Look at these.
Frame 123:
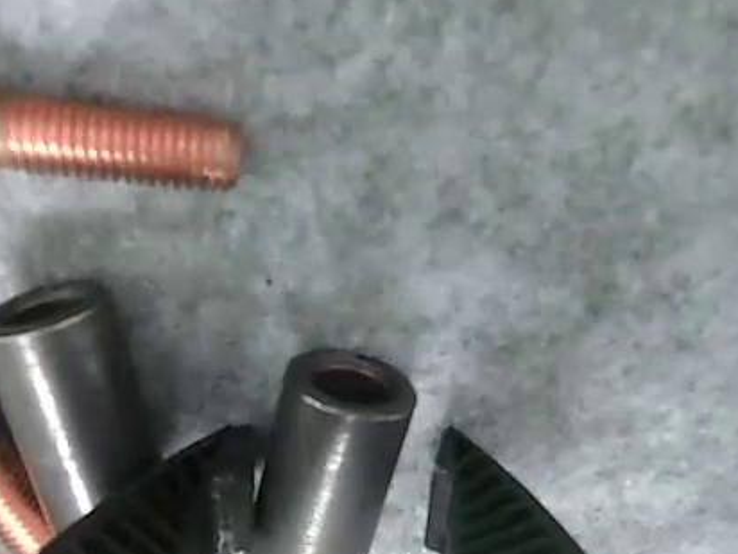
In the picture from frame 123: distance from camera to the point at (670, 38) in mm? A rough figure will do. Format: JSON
{"answer_mm": 103}
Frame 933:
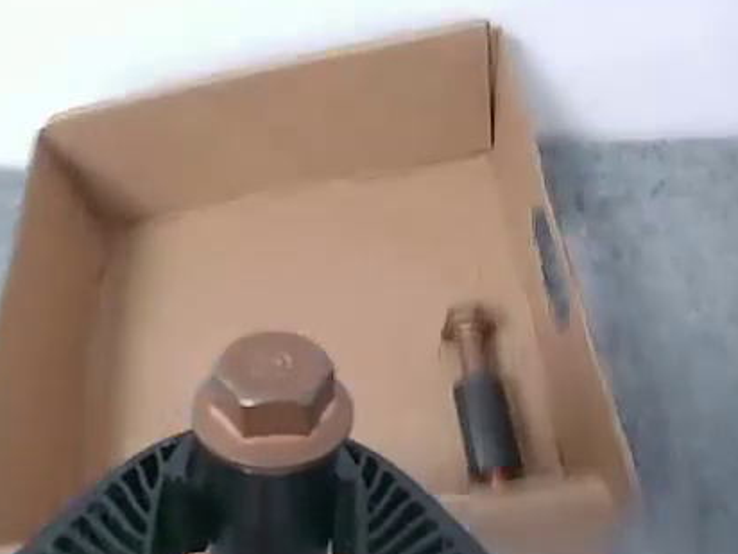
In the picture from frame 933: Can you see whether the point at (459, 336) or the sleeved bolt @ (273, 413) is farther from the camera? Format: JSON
{"answer": "point at (459, 336)"}
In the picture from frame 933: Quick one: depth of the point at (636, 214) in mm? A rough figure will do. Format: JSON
{"answer_mm": 353}
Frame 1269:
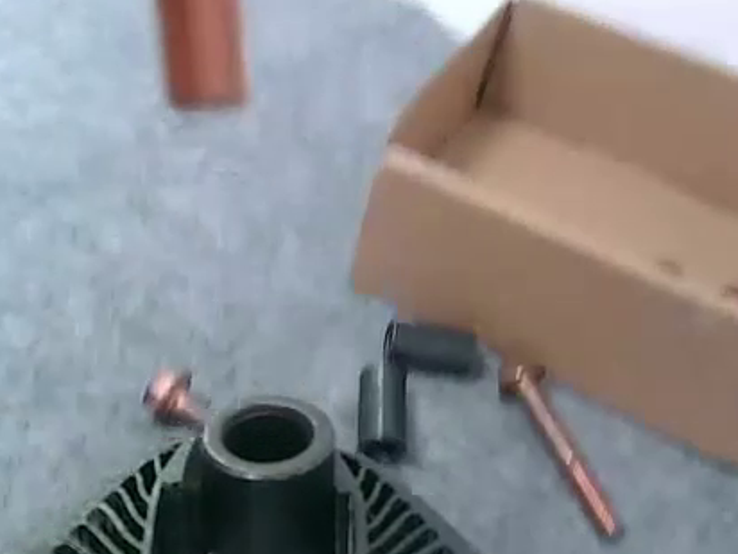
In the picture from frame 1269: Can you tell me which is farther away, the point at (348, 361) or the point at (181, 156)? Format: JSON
{"answer": "point at (181, 156)"}
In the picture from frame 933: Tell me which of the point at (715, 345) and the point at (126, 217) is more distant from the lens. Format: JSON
{"answer": "point at (126, 217)"}
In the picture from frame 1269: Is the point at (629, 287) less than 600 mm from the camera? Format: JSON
{"answer": true}
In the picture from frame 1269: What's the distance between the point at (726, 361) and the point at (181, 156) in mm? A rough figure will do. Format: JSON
{"answer_mm": 252}
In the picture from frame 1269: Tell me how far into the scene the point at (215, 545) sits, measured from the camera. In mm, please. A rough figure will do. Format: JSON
{"answer_mm": 121}
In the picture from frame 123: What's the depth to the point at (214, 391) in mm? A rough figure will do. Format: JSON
{"answer_mm": 117}
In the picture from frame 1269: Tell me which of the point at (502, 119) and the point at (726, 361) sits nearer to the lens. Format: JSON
{"answer": "point at (726, 361)"}
